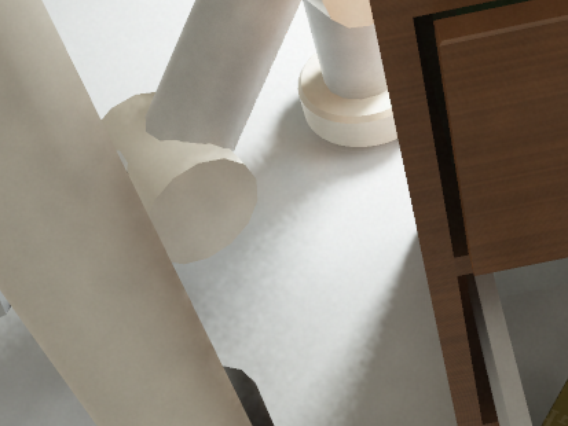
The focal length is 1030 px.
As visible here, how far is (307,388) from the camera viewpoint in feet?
2.298

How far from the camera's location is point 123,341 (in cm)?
41.0

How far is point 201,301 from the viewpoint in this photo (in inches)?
30.29

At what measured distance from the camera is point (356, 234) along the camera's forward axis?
0.777 m

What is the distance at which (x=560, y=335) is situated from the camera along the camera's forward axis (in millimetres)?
511

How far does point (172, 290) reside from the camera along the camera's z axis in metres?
0.425

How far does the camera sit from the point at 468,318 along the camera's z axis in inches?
21.04
